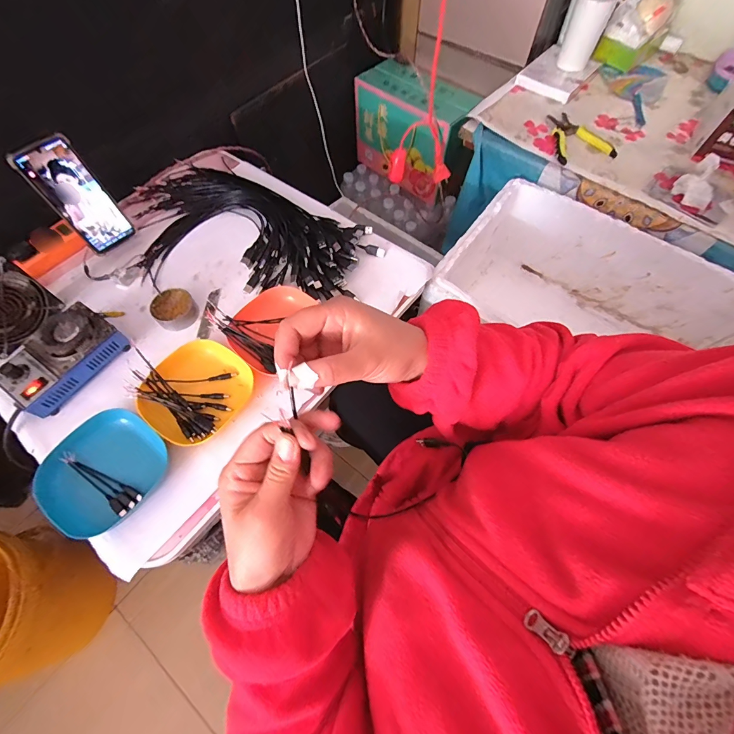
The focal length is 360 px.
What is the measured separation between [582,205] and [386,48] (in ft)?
2.139

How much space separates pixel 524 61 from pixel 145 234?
37.33 inches

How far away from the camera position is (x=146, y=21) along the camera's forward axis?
2.085ft

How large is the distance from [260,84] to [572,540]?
99.3 centimetres

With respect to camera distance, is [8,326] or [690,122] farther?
[690,122]

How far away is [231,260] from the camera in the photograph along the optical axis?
626mm

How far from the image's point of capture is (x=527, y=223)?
2.558 feet

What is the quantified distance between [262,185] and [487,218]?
1.433 ft

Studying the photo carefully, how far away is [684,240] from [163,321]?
35.48 inches

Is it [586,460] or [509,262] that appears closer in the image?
[586,460]

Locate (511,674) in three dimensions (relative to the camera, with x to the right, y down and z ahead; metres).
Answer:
(0.073, 0.156, 0.180)

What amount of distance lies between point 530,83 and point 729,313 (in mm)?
629

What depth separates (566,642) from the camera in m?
0.180

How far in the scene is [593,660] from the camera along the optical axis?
6.91 inches

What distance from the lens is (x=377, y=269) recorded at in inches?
24.22

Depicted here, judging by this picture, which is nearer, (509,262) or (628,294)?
(628,294)

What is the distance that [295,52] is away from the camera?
2.524ft

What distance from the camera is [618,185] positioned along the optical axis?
2.209ft

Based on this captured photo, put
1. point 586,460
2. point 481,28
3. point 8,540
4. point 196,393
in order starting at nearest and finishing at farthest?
point 586,460 < point 196,393 < point 8,540 < point 481,28

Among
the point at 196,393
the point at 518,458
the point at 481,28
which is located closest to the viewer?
the point at 518,458

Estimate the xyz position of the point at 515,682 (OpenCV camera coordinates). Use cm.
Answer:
(7.3, 15.6, 17.7)

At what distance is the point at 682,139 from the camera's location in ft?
2.379

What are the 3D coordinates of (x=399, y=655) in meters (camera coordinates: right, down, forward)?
(0.022, 0.194, 0.239)
